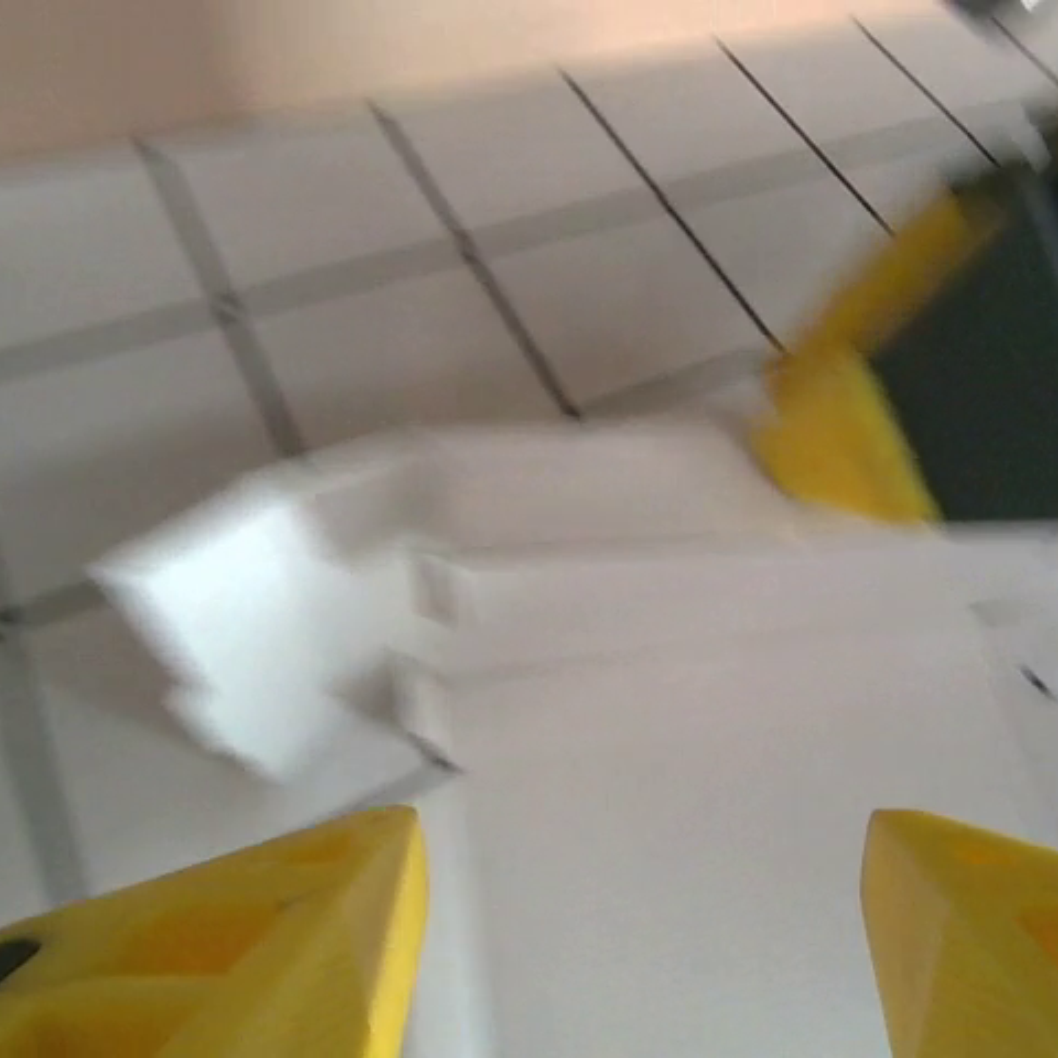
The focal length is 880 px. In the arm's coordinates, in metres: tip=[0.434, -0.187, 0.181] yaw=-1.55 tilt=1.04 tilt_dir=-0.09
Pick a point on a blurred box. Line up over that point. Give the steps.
Blurred box: at (699, 728)
Where the gripper would land: (521, 994)
Error right in the picture ≈ 0.053 m
Error up in the picture ≈ 0.078 m
Picture right, in the arm's axes = (cos(yaw), sin(yaw)) = (cos(-1.55), sin(-1.55)) = (0.021, -1.000)
Picture up, in the arm's axes = (-sin(yaw), cos(yaw)) = (1.000, 0.021)
Move = error right · picture right + error up · picture up = 0.053 · (0.021, -1.000) + 0.078 · (1.000, 0.021) = (0.079, -0.051) m
New position = tip + move = (0.434, -0.187) + (0.079, -0.051) = (0.513, -0.238) m
Distance to move = √(0.079² + (-0.051)²) = 0.094 m
Lined up to begin with (within 0.02 m)? 0.094 ≥ 0.02, so no
